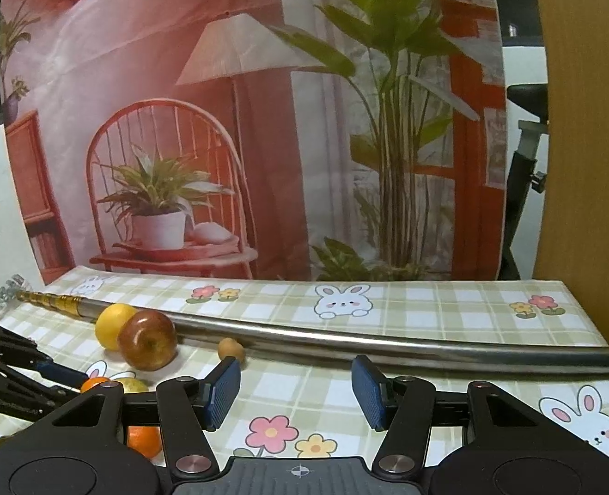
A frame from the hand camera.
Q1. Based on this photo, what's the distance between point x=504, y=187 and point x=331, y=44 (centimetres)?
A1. Roughly 40.3 centimetres in a straight line.

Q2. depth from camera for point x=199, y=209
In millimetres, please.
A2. It's 695 millimetres away.

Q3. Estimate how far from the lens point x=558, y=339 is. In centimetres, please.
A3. 29.5 centimetres or so.

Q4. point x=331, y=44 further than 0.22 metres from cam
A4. yes

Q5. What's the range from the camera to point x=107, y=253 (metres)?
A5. Around 0.782 metres.

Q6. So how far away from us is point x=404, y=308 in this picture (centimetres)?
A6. Its depth is about 39.9 centimetres.

